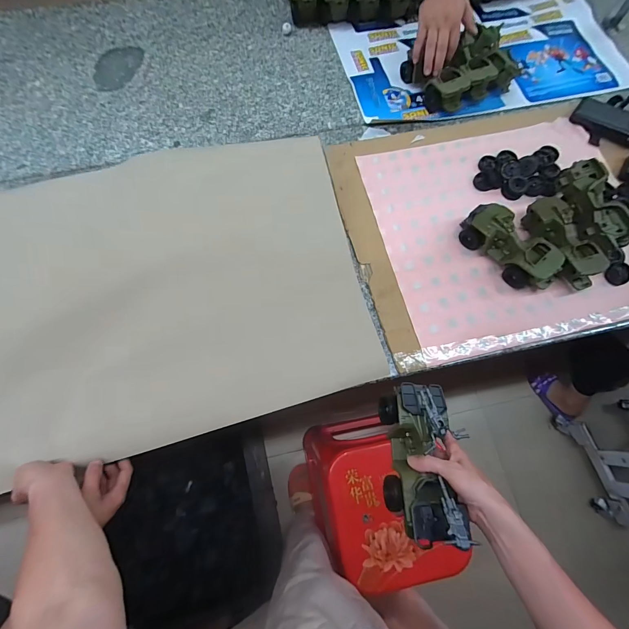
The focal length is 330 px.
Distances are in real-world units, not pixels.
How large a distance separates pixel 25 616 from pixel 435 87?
103.4 centimetres

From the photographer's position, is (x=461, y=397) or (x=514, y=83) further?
(x=461, y=397)

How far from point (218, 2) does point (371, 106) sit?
21.63 inches

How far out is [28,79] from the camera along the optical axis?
2.657ft

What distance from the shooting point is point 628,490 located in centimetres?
102.1

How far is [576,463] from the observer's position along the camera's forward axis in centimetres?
112.2

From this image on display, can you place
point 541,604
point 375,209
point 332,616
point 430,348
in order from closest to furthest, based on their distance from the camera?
point 541,604 < point 332,616 < point 430,348 < point 375,209

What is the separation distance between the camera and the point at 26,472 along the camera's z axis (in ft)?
1.491

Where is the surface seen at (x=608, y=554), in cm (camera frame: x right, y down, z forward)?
(95.3, 77.9, 105.4)

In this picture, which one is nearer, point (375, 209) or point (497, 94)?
point (375, 209)

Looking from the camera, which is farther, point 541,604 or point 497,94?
point 497,94

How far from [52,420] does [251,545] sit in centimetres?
63.0

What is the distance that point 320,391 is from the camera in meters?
0.635

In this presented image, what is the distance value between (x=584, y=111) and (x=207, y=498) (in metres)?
1.357

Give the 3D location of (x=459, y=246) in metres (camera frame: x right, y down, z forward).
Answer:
(0.299, -0.139, 0.669)

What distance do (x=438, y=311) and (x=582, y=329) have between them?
0.271m

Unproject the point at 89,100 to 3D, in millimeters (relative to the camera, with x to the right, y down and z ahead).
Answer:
(-550, -522, 794)

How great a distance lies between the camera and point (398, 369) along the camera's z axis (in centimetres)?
59.3

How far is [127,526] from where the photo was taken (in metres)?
0.854

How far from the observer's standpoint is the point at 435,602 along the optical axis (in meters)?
1.178

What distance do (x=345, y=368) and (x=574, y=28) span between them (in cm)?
108.7

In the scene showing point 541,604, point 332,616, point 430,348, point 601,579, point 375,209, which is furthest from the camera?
point 601,579

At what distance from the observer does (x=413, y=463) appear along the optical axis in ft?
1.439
